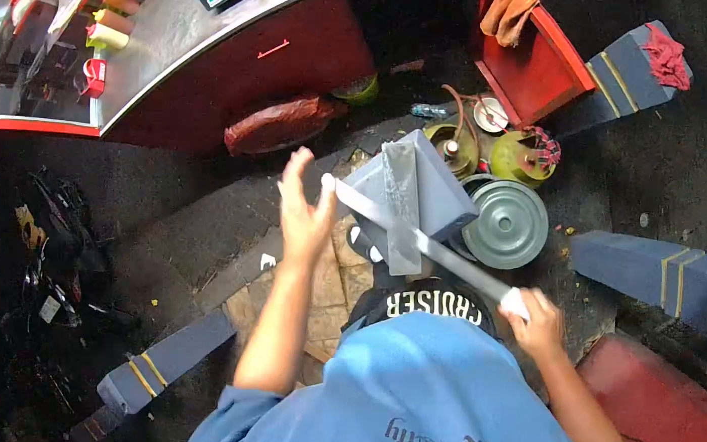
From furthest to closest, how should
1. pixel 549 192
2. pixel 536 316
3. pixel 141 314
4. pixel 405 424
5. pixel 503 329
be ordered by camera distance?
pixel 141 314 → pixel 549 192 → pixel 503 329 → pixel 536 316 → pixel 405 424

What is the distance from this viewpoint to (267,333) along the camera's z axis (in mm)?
415

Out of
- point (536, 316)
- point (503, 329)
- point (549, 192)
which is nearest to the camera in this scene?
point (536, 316)

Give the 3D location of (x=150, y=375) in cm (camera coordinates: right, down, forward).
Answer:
(-80.3, 56.9, 89.9)

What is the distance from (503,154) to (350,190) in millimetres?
869

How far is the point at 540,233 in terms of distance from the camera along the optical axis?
3.007ft

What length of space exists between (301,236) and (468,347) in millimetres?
272

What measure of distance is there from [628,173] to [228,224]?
8.038 ft

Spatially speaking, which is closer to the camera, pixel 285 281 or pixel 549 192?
pixel 285 281

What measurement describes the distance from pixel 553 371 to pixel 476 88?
1390 mm

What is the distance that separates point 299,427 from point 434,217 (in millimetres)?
347

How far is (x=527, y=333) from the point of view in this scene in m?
0.426

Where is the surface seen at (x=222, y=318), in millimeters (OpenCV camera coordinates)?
(-725, 516, 1534)

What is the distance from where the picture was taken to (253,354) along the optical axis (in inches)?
16.05

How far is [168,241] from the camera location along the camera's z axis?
6.137 feet

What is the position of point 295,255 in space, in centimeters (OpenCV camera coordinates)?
(-8.3, 4.8, 43.5)

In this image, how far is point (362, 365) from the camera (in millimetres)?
364

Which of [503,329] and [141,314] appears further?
[141,314]

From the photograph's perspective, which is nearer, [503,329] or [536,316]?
[536,316]

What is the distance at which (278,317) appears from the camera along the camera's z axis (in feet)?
1.371

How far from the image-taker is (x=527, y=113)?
96.2 cm

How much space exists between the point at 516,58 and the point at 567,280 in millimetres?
1039

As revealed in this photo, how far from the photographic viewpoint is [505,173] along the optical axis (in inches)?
42.79
